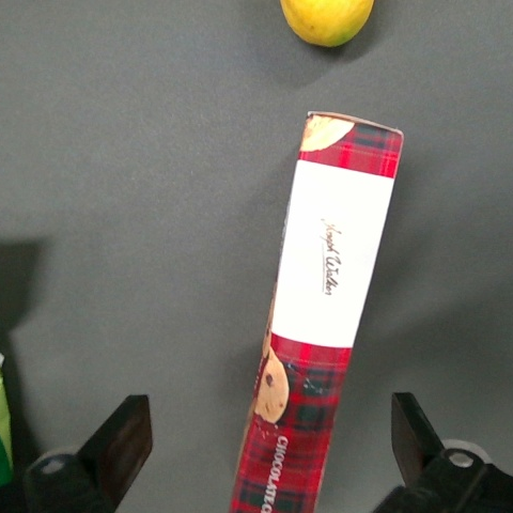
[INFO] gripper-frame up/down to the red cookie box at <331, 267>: 4.8 centimeters up
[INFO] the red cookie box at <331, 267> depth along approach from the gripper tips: 1.5 centimeters
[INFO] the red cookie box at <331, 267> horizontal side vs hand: right
